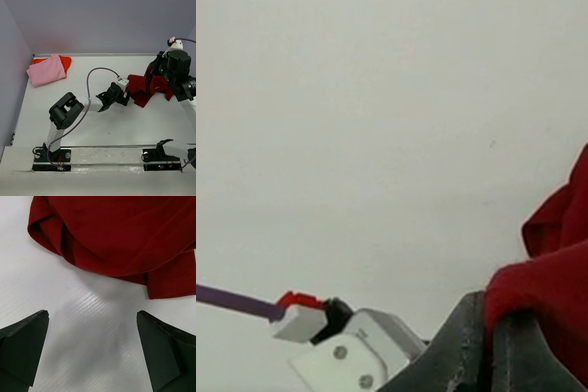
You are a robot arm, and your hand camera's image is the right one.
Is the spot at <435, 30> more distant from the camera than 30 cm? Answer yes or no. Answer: Yes
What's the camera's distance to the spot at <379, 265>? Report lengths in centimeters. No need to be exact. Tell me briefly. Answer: The z-distance from the camera to the spot at <379, 265> is 57 cm.
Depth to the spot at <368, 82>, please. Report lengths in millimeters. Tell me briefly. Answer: Measured from the camera, the spot at <368, 82> is 635 mm away.
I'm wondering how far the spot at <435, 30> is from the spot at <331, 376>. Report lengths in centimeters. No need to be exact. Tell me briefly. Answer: Taking depth into account, the spot at <331, 376> and the spot at <435, 30> are 38 cm apart.
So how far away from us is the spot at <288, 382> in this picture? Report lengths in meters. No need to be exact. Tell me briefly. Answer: The depth of the spot at <288, 382> is 0.56 m.
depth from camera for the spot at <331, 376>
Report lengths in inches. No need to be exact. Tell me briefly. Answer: The distance between the lens and the spot at <331, 376> is 13 in.
